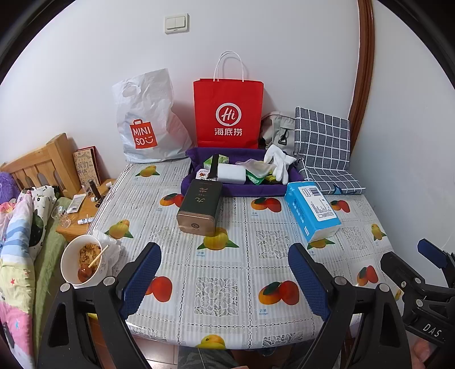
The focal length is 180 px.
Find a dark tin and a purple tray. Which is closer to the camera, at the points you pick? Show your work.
Dark tin: pixel (200, 207), depth ≈ 36.1 cm
Purple tray: pixel (242, 189), depth ≈ 46.0 cm
Compare the depths: 36.1 < 46.0
Closer: dark tin
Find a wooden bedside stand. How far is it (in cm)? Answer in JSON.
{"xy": [82, 210], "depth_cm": 62.5}
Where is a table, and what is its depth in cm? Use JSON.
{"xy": [227, 272], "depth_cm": 32.2}
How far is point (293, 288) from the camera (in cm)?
29.4
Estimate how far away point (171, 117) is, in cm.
49.3
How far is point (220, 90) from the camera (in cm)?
48.2
